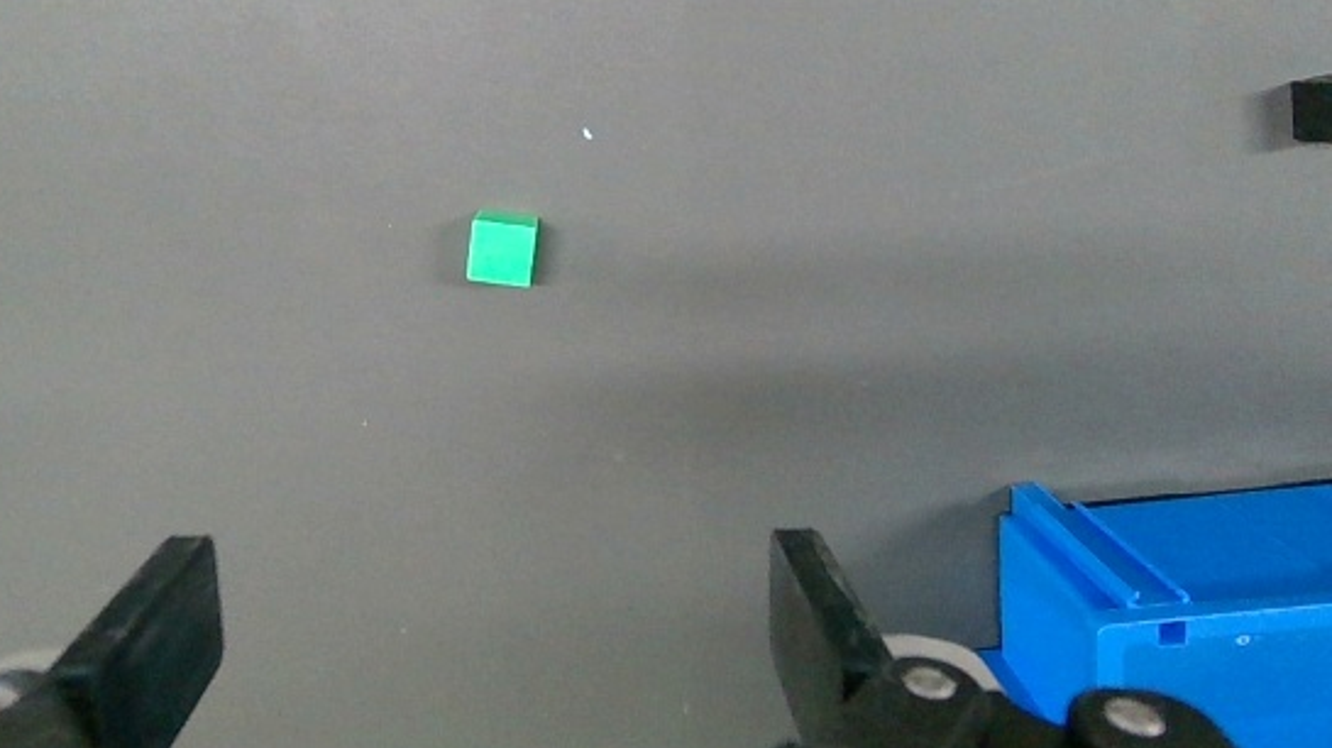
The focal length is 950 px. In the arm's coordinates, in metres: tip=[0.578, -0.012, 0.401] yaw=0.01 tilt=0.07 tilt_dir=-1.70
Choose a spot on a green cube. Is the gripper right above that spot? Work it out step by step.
Green cube: pixel (504, 238)
Spot straight below the gripper: (547, 231)
Gap right in the picture ~ -0.024 m
Gap up in the picture ~ -0.001 m
Picture right, in the arm's axes = (cos(yaw), sin(yaw)) = (cos(0.01), sin(0.01)) = (1.000, 0.010)
Picture up, in the arm's axes = (-sin(yaw), cos(yaw)) = (-0.010, 1.000)
Move = gap right * picture right + gap up * picture up = -0.024 * (1.000, 0.010) + (-0.001) * (-0.010, 1.000) = (-0.024, -0.001) m
New position = tip + move = (0.578, -0.012) + (-0.024, -0.001) = (0.554, -0.013) m
Distance to move = sqrt((-0.024)**2 + (-0.001)**2) = 0.024 m
Lined up (within 0.02 m)? 0.024 >= 0.02, so no
